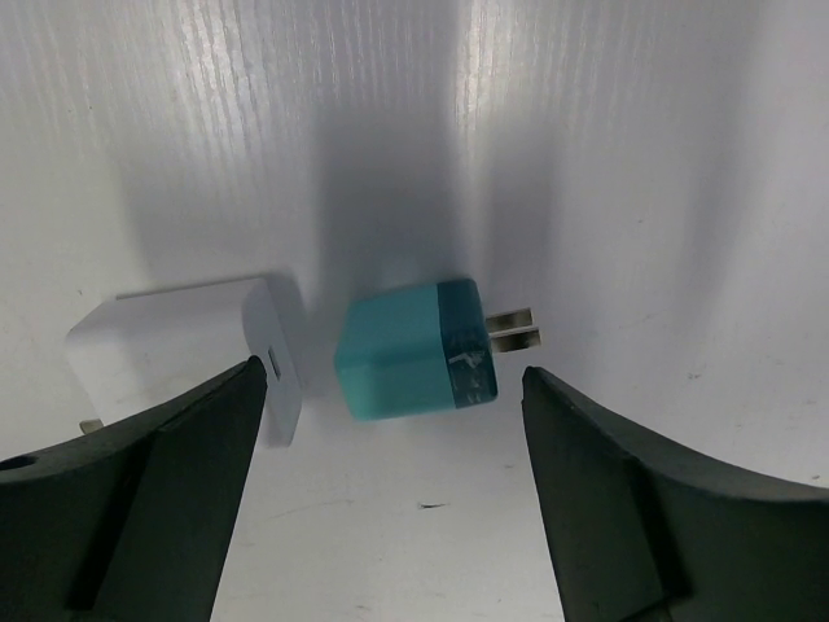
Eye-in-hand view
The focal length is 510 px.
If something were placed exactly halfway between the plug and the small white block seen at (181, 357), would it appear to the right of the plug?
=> No.
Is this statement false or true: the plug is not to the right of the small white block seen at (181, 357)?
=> False.
